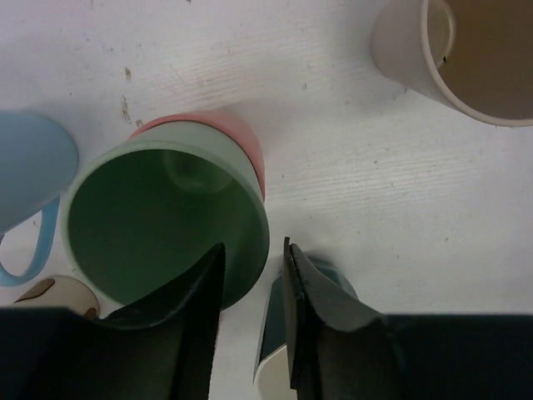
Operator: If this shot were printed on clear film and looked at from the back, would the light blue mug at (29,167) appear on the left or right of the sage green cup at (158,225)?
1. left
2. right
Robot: 2. right
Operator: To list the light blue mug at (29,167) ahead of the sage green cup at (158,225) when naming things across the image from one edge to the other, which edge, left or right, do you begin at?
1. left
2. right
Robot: 1. left
